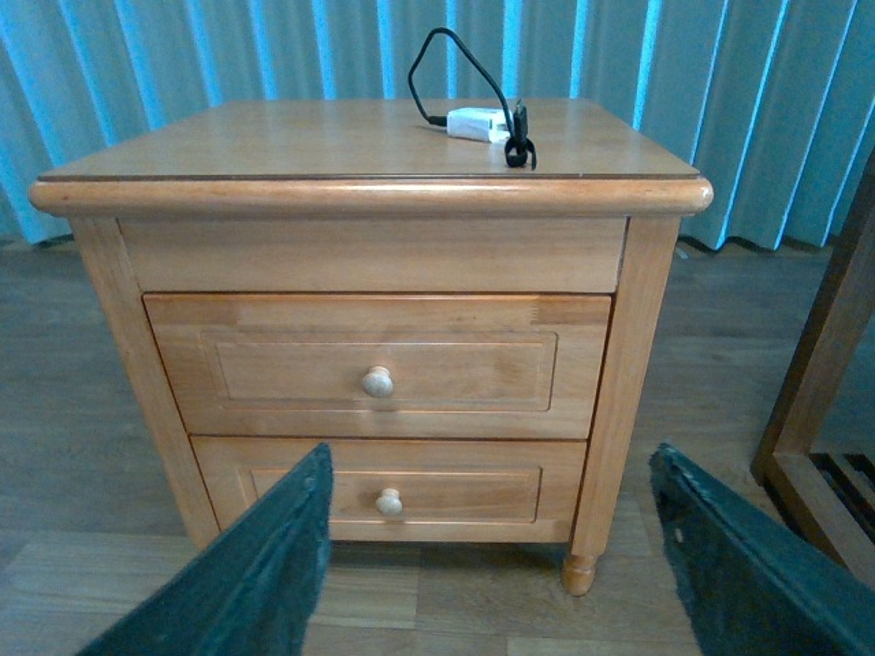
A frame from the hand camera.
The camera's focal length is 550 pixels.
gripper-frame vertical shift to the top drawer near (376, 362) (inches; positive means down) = 7.2
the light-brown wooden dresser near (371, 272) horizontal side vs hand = left
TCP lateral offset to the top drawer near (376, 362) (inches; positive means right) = -2.4
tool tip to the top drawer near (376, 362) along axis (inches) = 12.3
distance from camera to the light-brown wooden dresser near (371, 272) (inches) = 16.6
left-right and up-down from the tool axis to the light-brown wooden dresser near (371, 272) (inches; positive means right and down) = [-2.4, 3.9]
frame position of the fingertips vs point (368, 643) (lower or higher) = higher
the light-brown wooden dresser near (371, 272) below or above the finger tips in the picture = above
